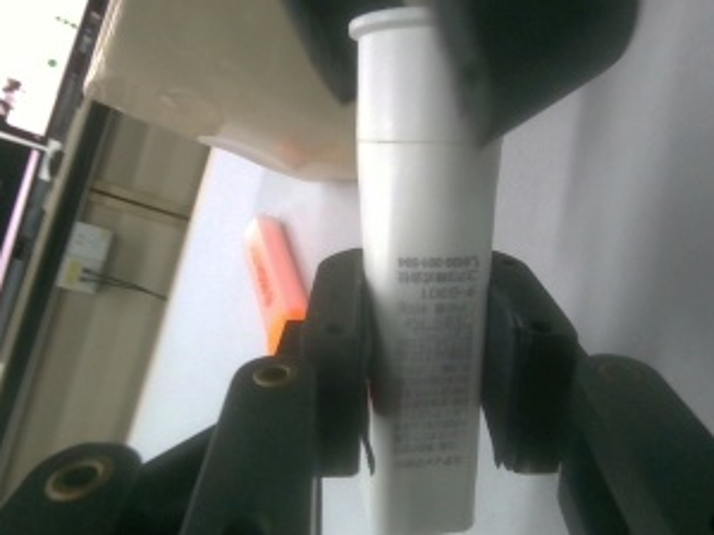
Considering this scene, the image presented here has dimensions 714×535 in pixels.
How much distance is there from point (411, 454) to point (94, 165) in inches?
59.13

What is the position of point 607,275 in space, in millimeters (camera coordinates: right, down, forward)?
(60, 2, 122)

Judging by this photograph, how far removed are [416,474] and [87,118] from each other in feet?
5.034

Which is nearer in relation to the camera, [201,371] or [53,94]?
[201,371]

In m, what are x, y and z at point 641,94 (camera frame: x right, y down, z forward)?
(0.071, -0.043, 0.127)

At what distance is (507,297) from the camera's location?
0.084 meters

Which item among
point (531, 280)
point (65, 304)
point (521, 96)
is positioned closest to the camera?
point (521, 96)

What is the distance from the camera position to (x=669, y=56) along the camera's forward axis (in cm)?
12.2

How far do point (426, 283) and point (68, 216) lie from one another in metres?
1.449

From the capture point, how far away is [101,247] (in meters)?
1.367

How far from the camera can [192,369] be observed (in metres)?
0.344

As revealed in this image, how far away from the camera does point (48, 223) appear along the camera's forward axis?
50.81 inches

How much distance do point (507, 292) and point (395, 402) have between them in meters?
0.026

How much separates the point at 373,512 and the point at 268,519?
53 mm

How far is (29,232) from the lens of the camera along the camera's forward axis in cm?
158.9

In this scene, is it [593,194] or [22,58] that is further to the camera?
[22,58]

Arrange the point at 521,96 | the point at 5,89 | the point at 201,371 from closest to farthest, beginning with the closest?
the point at 521,96, the point at 201,371, the point at 5,89

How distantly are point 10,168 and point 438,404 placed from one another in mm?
1835

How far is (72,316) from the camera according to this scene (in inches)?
53.29

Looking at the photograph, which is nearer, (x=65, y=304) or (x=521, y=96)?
(x=521, y=96)

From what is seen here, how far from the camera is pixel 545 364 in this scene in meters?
0.074

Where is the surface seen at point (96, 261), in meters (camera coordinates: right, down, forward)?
(-0.677, -0.016, 1.360)

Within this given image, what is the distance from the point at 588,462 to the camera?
6.8 cm
